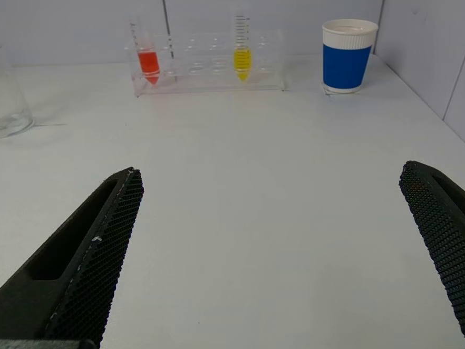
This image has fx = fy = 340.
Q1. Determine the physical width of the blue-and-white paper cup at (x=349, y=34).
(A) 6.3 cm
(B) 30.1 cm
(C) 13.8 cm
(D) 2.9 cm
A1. (A)

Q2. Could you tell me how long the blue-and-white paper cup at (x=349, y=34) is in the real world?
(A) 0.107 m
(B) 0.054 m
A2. (A)

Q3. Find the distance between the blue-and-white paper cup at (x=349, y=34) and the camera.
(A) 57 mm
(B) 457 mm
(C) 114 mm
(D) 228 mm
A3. (B)

